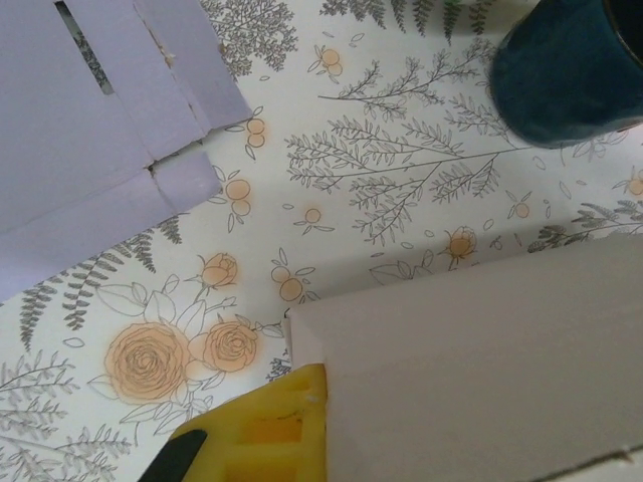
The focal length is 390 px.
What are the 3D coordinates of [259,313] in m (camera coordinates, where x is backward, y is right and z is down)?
(-0.209, -0.035, 0.038)

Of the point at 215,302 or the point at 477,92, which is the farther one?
the point at 477,92

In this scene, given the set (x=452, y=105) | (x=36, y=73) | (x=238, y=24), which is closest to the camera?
(x=36, y=73)

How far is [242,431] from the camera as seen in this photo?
6.6 centimetres

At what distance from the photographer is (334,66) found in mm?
229

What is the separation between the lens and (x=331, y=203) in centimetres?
22.1

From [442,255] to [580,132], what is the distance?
102 millimetres

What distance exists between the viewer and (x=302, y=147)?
0.221m

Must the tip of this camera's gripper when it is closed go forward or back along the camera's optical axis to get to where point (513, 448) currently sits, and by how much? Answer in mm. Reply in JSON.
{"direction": "back", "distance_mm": 38}

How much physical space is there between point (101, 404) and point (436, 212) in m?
0.205

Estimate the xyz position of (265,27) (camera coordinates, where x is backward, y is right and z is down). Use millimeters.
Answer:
(-223, -34, -123)

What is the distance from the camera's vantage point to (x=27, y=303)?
0.618 ft

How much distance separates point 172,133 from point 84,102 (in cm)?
4.4

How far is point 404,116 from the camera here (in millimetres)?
234

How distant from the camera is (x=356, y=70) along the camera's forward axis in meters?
0.231

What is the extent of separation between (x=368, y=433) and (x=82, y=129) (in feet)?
0.656

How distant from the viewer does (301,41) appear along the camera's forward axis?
0.743 feet

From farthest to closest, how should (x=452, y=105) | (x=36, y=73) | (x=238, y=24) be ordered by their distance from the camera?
1. (x=452, y=105)
2. (x=238, y=24)
3. (x=36, y=73)

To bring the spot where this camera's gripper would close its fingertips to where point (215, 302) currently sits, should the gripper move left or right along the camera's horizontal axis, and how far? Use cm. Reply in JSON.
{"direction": "left", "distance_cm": 5.9}

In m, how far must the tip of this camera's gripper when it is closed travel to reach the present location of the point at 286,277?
0.122

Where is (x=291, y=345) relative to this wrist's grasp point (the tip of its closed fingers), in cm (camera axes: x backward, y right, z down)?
(-11.5, -1.9, 2.1)

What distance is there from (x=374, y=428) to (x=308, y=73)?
0.677ft

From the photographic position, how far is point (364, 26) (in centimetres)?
23.4

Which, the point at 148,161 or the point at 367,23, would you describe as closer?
the point at 148,161

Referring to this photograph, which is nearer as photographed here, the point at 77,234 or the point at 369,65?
the point at 77,234

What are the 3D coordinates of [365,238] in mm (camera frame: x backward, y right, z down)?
(-223, 23, -2)

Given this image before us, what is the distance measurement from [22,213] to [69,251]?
0.028 meters
